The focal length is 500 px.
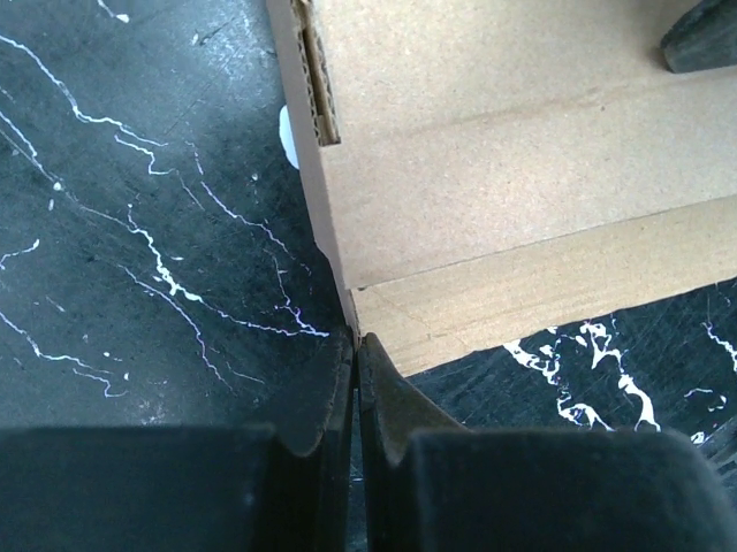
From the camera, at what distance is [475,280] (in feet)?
0.55

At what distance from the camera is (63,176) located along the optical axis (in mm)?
134

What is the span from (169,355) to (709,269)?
195 mm

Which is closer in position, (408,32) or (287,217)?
(408,32)

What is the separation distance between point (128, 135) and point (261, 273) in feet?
0.17

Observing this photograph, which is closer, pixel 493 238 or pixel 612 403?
pixel 493 238

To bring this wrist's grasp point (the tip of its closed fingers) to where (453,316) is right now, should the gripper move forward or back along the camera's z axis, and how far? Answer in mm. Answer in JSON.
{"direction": "forward", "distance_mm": 19}

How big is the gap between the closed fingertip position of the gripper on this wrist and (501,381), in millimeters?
66

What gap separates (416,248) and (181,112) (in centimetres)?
7.8

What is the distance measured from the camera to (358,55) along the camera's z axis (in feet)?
0.31

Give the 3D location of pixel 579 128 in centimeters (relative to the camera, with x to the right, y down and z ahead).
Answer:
(4.6, -3.2, 10.9)

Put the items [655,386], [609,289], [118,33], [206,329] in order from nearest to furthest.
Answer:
[118,33] → [206,329] → [609,289] → [655,386]

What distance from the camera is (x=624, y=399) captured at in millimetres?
199

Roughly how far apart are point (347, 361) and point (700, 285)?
0.15m

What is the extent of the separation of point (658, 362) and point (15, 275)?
225mm

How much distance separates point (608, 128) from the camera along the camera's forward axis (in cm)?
11.1

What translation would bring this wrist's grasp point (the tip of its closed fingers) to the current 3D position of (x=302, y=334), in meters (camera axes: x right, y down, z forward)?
(-0.017, 0.000, 0.012)

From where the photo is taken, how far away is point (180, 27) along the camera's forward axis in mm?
130

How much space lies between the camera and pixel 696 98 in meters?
0.11

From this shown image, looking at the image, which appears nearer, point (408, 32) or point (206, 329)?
point (408, 32)

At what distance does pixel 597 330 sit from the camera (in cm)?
18.6

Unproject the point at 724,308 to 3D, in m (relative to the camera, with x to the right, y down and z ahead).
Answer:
(0.141, 0.013, 0.196)

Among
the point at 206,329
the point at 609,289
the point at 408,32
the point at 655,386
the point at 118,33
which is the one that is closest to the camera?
the point at 408,32

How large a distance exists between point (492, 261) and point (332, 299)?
54 mm

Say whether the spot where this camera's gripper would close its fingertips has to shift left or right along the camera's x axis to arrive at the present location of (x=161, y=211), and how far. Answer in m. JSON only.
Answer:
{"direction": "left", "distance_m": 0.055}

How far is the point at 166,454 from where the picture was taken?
0.106 ft

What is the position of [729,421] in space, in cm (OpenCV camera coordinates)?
(15.7, 6.3, 21.5)
